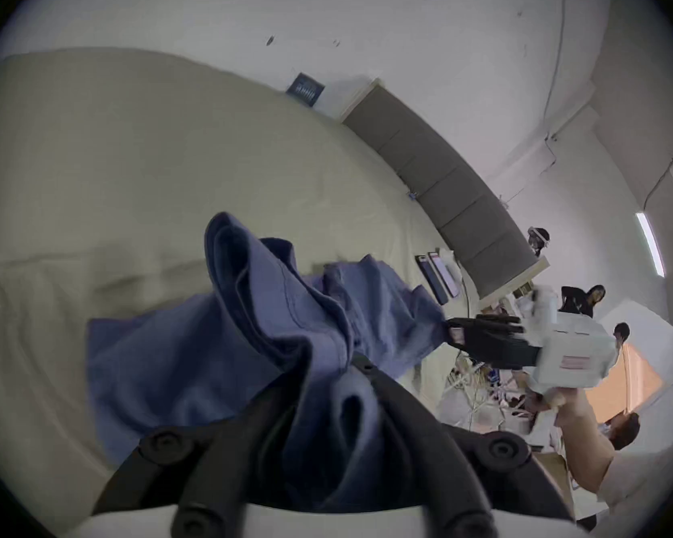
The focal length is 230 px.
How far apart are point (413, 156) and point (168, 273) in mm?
974

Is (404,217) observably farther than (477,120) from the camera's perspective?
No

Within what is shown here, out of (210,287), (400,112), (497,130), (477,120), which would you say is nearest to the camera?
(210,287)

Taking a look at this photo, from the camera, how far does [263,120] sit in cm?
44.8

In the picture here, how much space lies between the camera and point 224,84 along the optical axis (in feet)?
1.486

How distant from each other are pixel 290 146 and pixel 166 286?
0.423 m

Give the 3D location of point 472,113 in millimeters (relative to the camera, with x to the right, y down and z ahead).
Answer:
(1314, -1481, 1593)

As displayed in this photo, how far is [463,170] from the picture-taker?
75.2 centimetres

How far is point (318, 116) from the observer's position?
0.813 m

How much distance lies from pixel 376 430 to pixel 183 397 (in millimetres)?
112

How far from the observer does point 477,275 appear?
76.8 cm

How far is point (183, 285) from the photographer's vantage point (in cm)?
16.2

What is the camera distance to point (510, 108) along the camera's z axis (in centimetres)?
173.7

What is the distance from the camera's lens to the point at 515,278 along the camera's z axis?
68.6 centimetres

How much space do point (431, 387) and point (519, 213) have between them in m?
5.605

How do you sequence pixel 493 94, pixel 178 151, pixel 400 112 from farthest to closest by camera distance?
pixel 493 94, pixel 400 112, pixel 178 151

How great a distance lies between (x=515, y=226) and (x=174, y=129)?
997mm

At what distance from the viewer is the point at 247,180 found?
0.294 m

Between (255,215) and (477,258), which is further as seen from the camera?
(477,258)

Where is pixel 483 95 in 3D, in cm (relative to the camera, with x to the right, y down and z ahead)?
(135.6, -157.9, 139.7)

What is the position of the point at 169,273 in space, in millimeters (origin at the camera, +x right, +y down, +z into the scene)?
(-138, 5, 157)
